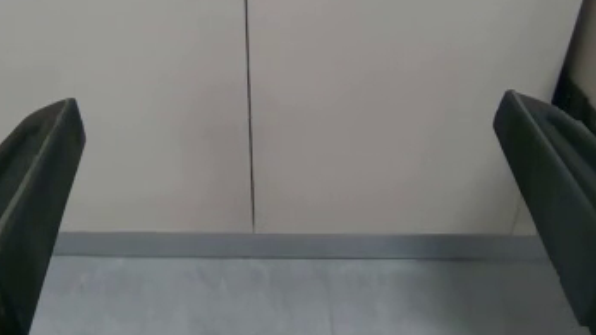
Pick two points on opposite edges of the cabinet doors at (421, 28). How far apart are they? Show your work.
Physical span ≈ 40.1 cm
Edges: (249, 28), (569, 28)
Span in the image = 569 − 249 = 320 px
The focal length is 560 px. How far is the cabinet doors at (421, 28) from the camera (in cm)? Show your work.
Depth = focal length × physical span / span in the image = 560 × 40.1 / 320 = 70.2 cm
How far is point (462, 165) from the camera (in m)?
0.831
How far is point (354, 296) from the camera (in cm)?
96.0
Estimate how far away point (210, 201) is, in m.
0.895
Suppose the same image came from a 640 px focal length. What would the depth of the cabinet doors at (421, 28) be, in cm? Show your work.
Depth = focal length × physical span / span in the image = 640 × 40.1 / 320 = 80.2 cm
